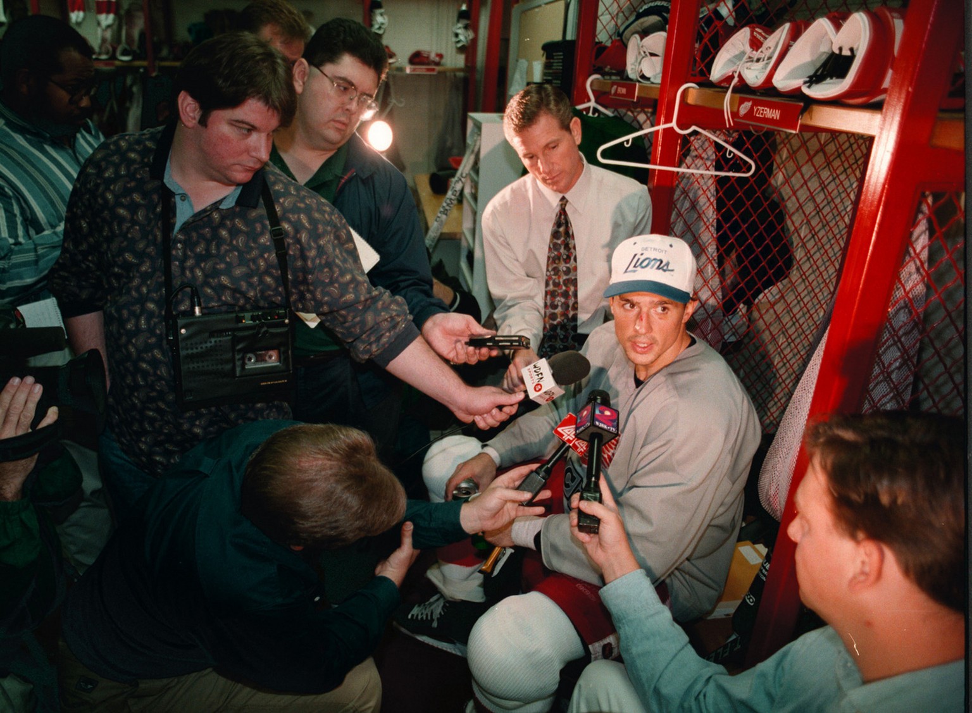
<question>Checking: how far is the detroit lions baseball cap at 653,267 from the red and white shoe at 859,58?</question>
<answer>0.6 m</answer>
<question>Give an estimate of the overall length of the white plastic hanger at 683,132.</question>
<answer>0.4 m</answer>
